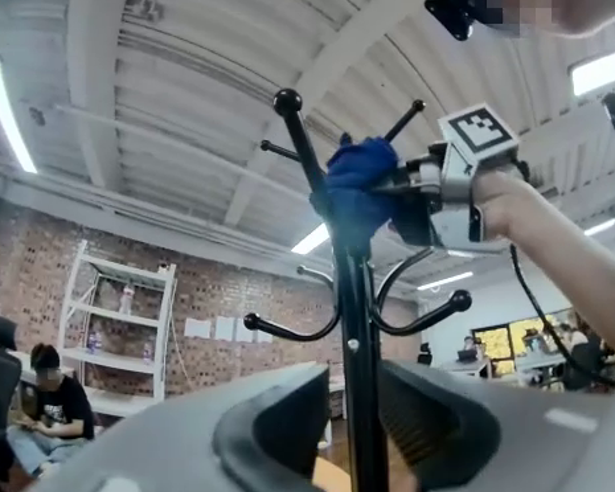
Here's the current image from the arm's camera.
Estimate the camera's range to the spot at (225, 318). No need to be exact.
Depth: 2.2 metres.
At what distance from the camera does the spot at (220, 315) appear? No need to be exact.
The camera is 2.2 metres from the spot at (220, 315).
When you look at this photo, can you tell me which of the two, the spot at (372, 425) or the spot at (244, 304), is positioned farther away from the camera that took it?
The spot at (244, 304) is the farther one.
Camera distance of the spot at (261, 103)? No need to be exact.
That's 1.3 metres.
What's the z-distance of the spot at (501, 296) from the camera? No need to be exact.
Maybe 2.8 metres.
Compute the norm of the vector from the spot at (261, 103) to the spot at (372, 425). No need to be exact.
Looks like 1.7 metres.
